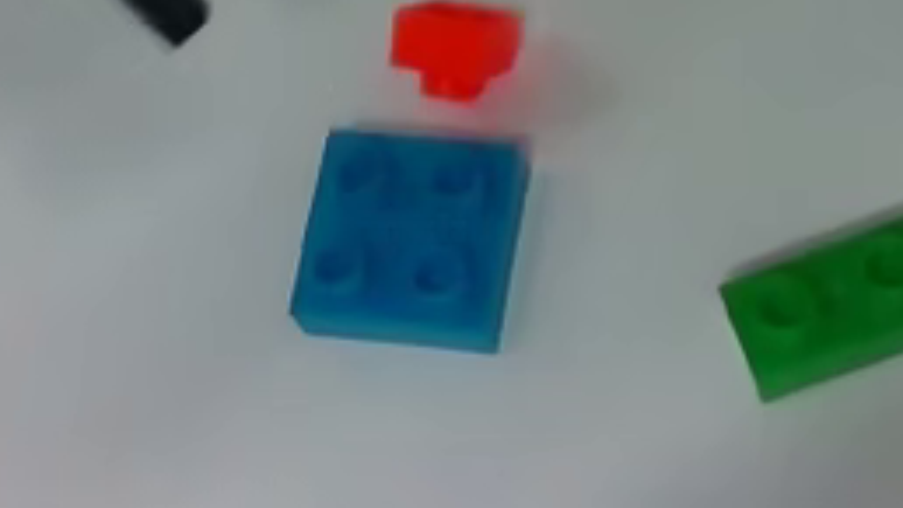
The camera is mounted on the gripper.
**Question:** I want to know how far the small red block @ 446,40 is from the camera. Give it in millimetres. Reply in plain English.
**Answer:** Roughly 330 millimeters.

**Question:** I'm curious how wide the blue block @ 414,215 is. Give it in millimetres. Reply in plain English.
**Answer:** 32 millimeters, roughly.

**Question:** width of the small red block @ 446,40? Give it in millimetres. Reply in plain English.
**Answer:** My estimate is 20 millimeters.

